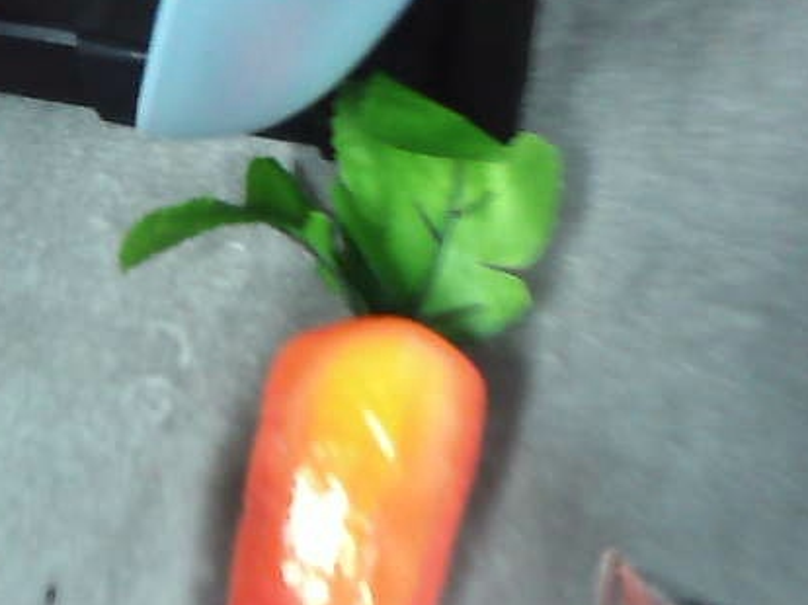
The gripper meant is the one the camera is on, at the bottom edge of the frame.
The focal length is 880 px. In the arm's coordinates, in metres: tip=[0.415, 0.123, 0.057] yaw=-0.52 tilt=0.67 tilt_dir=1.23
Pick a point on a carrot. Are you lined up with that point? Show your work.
Carrot: at (367, 447)
Spot straight below the gripper: (308, 581)
Error right in the picture ~ 0.010 m
Error up in the picture ~ 0.021 m
Picture right, in the arm's axes = (cos(yaw), sin(yaw)) = (cos(-0.52), sin(-0.52)) = (0.868, -0.497)
Picture up, in the arm's axes = (-sin(yaw), cos(yaw)) = (0.497, 0.868)
Move = error right * picture right + error up * picture up = 0.010 * (0.868, -0.497) + 0.021 * (0.497, 0.868) = (0.019, 0.013) m
New position = tip + move = (0.415, 0.123) + (0.019, 0.013) = (0.434, 0.136) m
Distance to move = sqrt(0.019**2 + 0.013**2) = 0.023 m
Lined up (within 0.02 m)? 0.023 >= 0.02, so no
